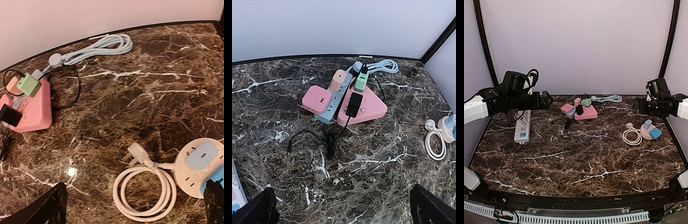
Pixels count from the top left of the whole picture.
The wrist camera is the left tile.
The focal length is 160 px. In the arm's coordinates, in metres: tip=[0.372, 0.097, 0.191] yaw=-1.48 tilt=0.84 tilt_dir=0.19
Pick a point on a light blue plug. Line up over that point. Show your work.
Light blue plug: at (202, 155)
Spot straight below the gripper: (148, 180)
Offset right in the image ≈ 0.078 m
Offset up in the image ≈ 0.033 m
Image right, in the arm's axes = (cos(yaw), sin(yaw)) = (cos(-1.48), sin(-1.48)) = (0.091, -0.996)
Image up, in the arm's axes = (-sin(yaw), cos(yaw)) = (0.996, 0.091)
Move = offset right · image right + offset up · image up = 0.078 · (0.091, -0.996) + 0.033 · (0.996, 0.091) = (0.040, -0.075) m
New position = tip + move = (0.372, 0.097) + (0.040, -0.075) = (0.412, 0.022) m
Distance to move = √(0.040² + (-0.075)²) = 0.085 m
Lined up before moving (within 0.02 m)? 0.085 ≥ 0.02, so no
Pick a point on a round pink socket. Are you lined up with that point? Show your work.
Round pink socket: at (195, 175)
Spot straight below the gripper: (148, 180)
Offset right in the image ≈ 0.077 m
Offset up in the image ≈ 0.006 m
Image right, in the arm's axes = (cos(yaw), sin(yaw)) = (cos(-1.48), sin(-1.48)) = (0.091, -0.996)
Image up, in the arm's axes = (-sin(yaw), cos(yaw)) = (0.996, 0.091)
Move = offset right · image right + offset up · image up = 0.077 · (0.091, -0.996) + 0.006 · (0.996, 0.091) = (0.013, -0.076) m
New position = tip + move = (0.372, 0.097) + (0.013, -0.076) = (0.385, 0.021) m
Distance to move = √(0.013² + (-0.076)²) = 0.077 m
Lined up (within 0.02 m)? 0.077 ≥ 0.02, so no
